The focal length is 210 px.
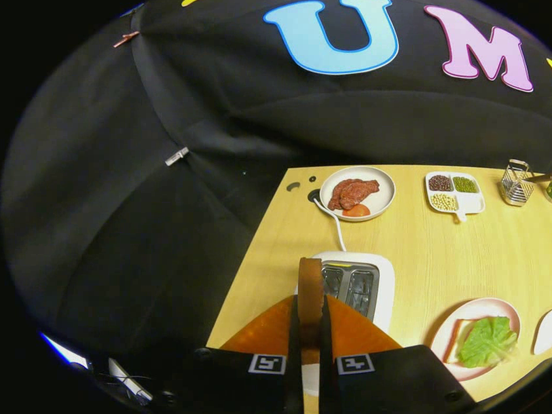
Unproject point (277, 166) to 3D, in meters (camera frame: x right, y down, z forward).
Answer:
(0.004, -0.180, 0.827)

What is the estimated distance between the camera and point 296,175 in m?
0.739

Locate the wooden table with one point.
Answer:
(478, 259)

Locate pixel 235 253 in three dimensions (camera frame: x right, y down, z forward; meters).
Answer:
(-0.189, 0.235, 0.940)

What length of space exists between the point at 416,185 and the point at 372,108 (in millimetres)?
277

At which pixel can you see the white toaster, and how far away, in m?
(382, 285), 0.209 m

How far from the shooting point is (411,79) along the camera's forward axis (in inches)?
14.47

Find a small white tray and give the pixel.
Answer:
[551, 327]

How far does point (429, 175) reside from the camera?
482mm

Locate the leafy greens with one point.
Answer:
(488, 341)

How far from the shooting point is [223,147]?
0.783 metres

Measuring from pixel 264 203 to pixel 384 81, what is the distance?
73.9 centimetres

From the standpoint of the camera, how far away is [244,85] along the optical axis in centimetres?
55.1

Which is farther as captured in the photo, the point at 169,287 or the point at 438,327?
the point at 169,287

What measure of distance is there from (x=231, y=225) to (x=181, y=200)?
270mm

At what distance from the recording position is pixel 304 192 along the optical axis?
0.657 meters

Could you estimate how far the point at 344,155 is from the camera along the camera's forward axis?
0.669m

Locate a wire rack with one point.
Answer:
(516, 183)

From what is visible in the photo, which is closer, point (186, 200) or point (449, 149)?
point (449, 149)

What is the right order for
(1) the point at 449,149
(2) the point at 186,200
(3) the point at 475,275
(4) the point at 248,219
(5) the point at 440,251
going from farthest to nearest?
1. (4) the point at 248,219
2. (2) the point at 186,200
3. (1) the point at 449,149
4. (5) the point at 440,251
5. (3) the point at 475,275

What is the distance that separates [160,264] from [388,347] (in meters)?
0.773

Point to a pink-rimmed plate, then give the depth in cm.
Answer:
(478, 307), 20.3 cm

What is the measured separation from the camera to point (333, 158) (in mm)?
699
